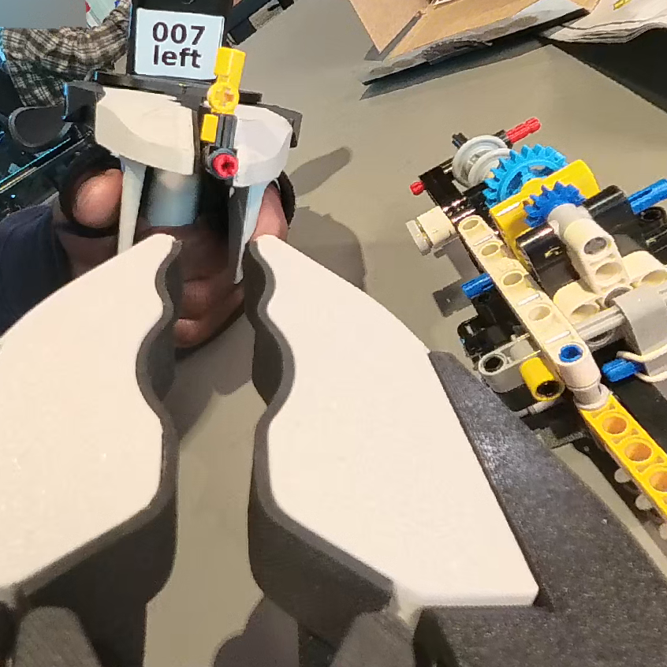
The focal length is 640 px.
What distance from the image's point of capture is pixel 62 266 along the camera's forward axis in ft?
0.993

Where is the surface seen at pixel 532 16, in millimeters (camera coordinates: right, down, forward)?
(96, -160, 329)

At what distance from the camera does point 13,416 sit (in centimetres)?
7.7

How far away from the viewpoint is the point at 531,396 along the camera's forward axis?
0.180 metres

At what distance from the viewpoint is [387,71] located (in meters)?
0.393

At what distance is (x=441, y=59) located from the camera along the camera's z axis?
1.247 feet

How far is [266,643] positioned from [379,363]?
0.123 meters

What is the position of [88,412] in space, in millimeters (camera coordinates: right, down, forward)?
(-32, 10, 80)

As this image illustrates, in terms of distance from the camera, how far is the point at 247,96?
25.5 cm

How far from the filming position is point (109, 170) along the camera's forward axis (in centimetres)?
21.4

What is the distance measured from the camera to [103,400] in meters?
0.082

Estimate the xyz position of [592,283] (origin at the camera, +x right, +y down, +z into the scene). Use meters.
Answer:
(0.057, -0.012, 0.159)

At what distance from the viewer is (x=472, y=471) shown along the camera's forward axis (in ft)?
0.271
